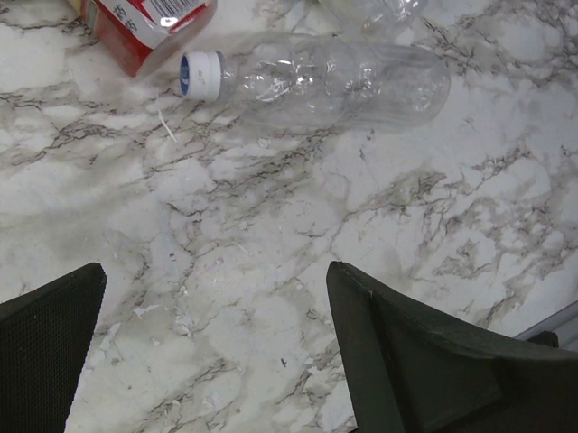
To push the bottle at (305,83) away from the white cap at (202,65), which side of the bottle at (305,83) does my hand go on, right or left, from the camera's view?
left
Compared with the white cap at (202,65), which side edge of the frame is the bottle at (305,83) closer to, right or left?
right
